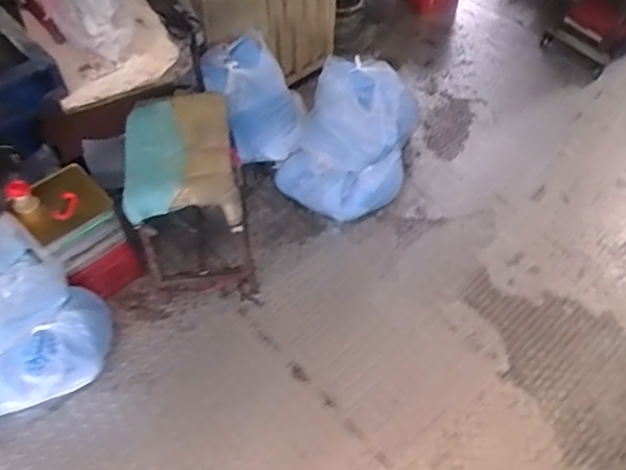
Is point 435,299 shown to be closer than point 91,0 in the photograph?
No

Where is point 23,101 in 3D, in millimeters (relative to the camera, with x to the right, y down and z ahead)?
(-734, -339, 1385)

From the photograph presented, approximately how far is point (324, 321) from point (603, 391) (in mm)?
883

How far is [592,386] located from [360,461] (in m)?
0.77

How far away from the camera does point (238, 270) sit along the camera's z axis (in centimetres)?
184.4

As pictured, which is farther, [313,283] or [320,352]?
[313,283]

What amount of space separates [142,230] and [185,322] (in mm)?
436

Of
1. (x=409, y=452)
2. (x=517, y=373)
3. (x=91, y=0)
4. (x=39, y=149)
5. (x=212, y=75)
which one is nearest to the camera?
(x=91, y=0)

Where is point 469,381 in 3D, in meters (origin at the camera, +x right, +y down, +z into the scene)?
(0.477, 0.447, 1.669)

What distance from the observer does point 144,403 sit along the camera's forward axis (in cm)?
163.1

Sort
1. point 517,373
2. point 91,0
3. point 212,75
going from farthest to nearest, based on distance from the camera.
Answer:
point 212,75 > point 517,373 > point 91,0

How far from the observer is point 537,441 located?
61.71 inches

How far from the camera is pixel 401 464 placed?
4.918ft

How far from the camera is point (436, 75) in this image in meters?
2.65

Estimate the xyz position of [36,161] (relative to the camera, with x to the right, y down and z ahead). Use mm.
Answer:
(-1110, -294, 2190)

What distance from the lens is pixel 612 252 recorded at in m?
2.00

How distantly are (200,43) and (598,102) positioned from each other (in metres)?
1.79

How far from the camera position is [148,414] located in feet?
5.30

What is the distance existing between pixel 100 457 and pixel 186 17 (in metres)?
1.36

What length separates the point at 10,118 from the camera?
1417mm

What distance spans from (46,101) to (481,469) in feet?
5.02

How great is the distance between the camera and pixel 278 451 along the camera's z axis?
1540 mm
